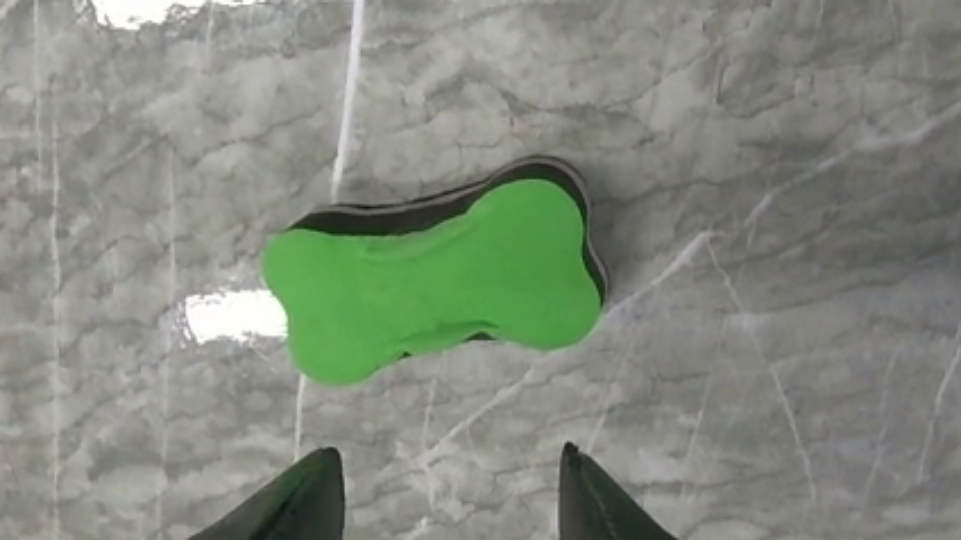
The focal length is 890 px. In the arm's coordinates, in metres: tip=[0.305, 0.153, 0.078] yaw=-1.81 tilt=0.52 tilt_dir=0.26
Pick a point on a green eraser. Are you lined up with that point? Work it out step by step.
Green eraser: at (492, 257)
Going straight down, the gripper lands at: (517, 356)
Gap right in the picture ≈ -0.005 m
Gap up in the picture ≈ 0.022 m
Picture right, in the arm's axes = (cos(yaw), sin(yaw)) = (cos(-1.81), sin(-1.81)) = (-0.237, -0.972)
Picture up, in the arm's axes = (-sin(yaw), cos(yaw)) = (0.972, -0.237)
Move = gap right × picture right + gap up × picture up = -0.005 × (-0.237, -0.972) + 0.022 × (0.972, -0.237) = (0.023, 0.000) m
Goal = tip + move = (0.305, 0.153) + (0.023, 0.000) = (0.328, 0.153) m
Distance to move = √(0.023² + 0.000²) = 0.023 m
Lined up (within 0.02 m)? 0.023 ≥ 0.02, so no
